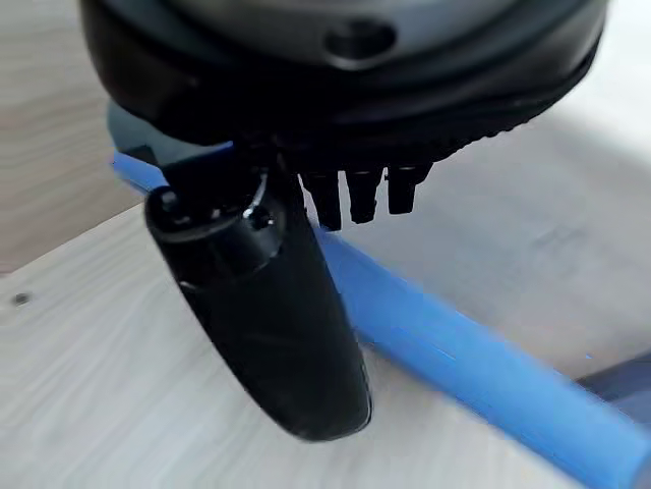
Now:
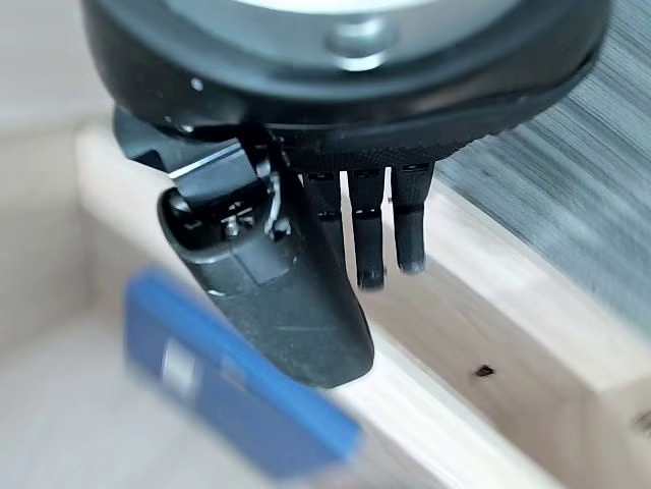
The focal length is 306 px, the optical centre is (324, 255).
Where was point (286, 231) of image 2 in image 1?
moved
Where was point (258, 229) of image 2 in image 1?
moved
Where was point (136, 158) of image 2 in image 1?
on the gripper
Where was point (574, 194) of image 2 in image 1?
out of view
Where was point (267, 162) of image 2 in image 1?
moved
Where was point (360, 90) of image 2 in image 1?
moved
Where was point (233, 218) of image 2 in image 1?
moved
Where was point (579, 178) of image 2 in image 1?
out of view
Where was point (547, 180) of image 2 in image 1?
out of view
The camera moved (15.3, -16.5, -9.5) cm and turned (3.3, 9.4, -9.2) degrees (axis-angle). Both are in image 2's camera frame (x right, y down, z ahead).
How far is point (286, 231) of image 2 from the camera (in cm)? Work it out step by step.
Same point in image 1: it moved, so can't triangulate
Depth by eye ≈ 5.8 cm
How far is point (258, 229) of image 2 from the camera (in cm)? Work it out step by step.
Same point in image 1: it moved, so can't triangulate
Depth by eye ≈ 5.6 cm
